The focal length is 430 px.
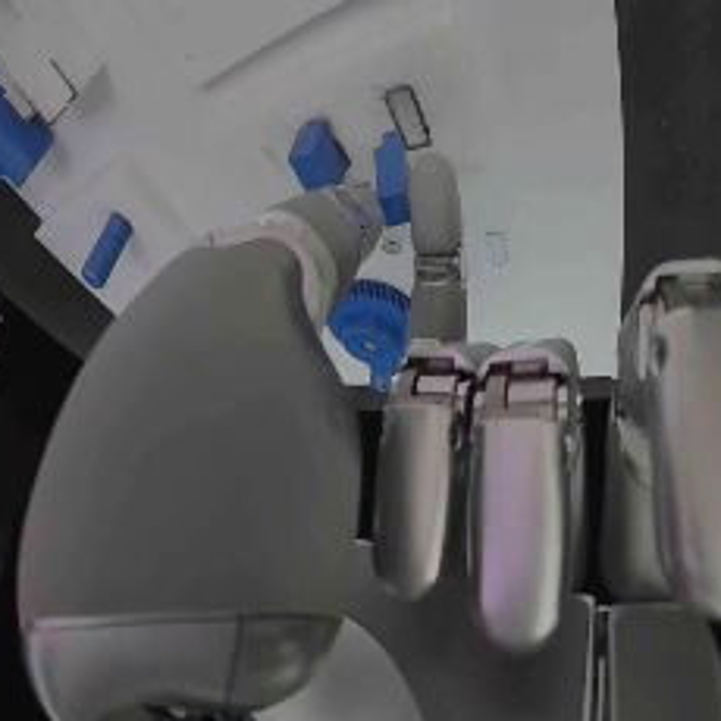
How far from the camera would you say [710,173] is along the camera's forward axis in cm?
13.0

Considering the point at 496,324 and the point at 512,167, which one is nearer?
the point at 512,167

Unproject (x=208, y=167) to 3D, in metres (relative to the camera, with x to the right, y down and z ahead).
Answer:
(-0.076, -0.076, 0.193)

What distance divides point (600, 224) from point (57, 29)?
0.248 metres

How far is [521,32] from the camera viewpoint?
0.112 m

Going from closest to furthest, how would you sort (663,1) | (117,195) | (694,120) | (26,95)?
(663,1)
(694,120)
(26,95)
(117,195)

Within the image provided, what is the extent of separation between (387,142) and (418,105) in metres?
0.016

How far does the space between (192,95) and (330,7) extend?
0.076 metres

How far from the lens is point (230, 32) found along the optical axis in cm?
12.7

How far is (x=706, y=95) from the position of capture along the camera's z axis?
0.108m

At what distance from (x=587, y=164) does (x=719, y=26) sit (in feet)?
0.215

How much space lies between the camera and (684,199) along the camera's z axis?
0.143 metres

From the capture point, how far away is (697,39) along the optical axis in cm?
9.6

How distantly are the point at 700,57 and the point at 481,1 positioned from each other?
3.17 inches

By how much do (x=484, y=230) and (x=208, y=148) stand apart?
0.438ft

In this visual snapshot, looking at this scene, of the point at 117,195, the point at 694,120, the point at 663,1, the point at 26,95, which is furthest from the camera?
the point at 117,195

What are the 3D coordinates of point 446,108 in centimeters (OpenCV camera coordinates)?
(3.0, -6.9, 13.3)

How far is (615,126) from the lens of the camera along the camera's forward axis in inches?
4.96

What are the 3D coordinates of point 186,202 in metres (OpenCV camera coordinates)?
(-0.097, -0.069, 0.216)

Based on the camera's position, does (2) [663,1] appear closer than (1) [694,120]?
Yes

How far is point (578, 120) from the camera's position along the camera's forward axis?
0.129 meters

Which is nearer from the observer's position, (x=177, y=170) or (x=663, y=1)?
(x=663, y=1)

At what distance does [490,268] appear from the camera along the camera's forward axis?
0.657 ft
